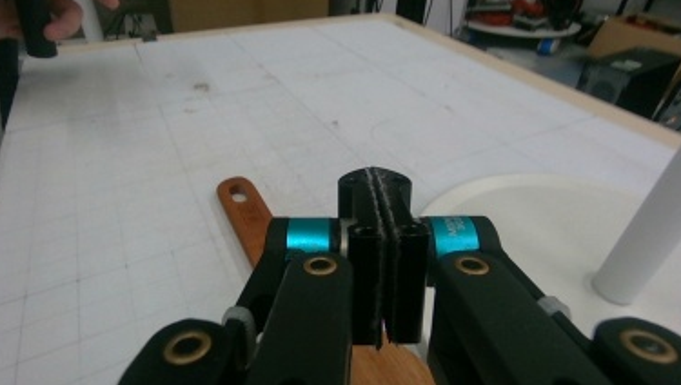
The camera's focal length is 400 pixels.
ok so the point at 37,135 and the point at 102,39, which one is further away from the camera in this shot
Farther: the point at 102,39
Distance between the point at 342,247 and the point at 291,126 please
Around 0.281 m, point to point.
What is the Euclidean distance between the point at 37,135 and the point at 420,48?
Roughly 0.454 m in a straight line.
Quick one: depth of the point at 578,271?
Close to 0.210 m.
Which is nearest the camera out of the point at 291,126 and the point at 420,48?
The point at 291,126 is the nearer one.
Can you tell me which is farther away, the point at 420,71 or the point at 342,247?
The point at 420,71 is farther.
